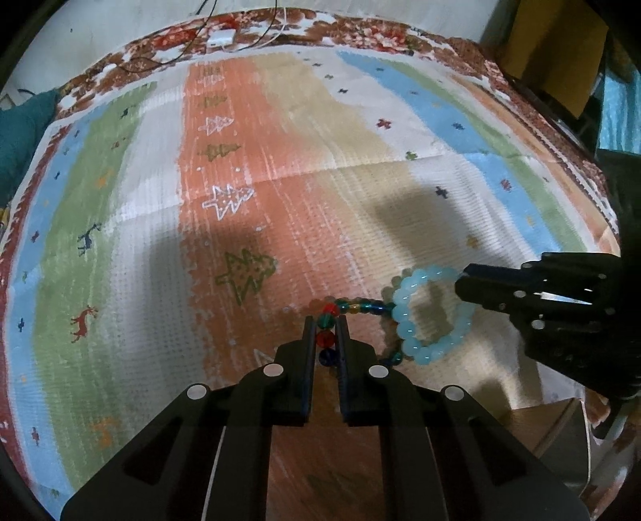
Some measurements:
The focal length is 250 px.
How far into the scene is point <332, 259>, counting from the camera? around 17.0 cm
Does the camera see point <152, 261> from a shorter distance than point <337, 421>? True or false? false
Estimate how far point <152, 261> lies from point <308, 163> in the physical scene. around 15.7 cm
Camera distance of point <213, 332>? around 13.5 cm
